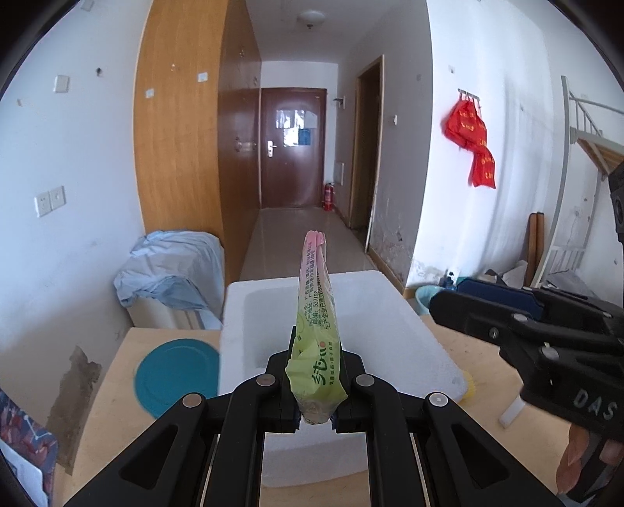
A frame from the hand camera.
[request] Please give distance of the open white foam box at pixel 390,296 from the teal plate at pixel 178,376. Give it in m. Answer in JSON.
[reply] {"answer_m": 0.212}
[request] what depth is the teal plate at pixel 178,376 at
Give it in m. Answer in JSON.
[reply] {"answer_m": 0.157}
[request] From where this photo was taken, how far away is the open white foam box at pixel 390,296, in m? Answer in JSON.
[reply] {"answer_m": 0.236}
